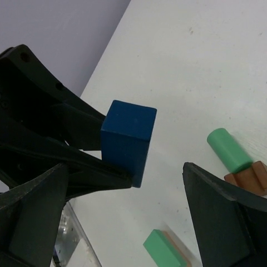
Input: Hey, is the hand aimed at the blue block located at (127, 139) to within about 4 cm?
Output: Yep
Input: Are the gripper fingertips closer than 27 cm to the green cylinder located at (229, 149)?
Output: Yep
